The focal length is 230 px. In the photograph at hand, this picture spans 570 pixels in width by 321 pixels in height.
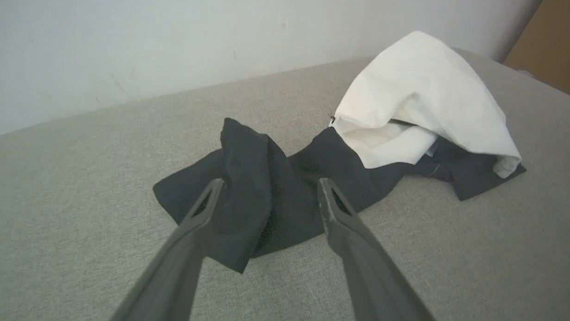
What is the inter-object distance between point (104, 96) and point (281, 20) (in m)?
0.43

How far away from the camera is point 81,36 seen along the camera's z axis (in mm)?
397

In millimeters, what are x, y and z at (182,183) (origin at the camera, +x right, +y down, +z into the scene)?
(-94, 21, 207)

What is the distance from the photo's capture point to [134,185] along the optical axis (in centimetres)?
23.4

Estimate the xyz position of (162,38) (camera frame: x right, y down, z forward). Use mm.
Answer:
(-253, -250, 451)

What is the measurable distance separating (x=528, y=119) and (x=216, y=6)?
22.57 inches

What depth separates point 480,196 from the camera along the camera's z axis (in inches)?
9.24

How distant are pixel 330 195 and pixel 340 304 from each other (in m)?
0.13

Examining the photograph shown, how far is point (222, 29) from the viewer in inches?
18.87

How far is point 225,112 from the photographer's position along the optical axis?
0.33 meters

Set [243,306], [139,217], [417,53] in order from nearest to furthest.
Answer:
[243,306], [139,217], [417,53]

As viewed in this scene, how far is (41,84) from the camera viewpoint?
42.2 cm

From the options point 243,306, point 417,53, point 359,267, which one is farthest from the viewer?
point 417,53

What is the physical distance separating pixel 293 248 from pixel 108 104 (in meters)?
0.55

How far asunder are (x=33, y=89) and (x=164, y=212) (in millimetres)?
491

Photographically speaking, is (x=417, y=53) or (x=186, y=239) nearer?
(x=186, y=239)

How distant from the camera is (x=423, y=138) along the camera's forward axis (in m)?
0.24

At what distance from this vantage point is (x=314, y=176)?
0.748ft

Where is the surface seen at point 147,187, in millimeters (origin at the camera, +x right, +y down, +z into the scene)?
(-141, 28, 231)

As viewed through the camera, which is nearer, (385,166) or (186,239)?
(186,239)

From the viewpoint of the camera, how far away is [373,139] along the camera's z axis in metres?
0.26

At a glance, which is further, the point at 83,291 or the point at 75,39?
the point at 75,39

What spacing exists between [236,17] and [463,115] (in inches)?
17.94
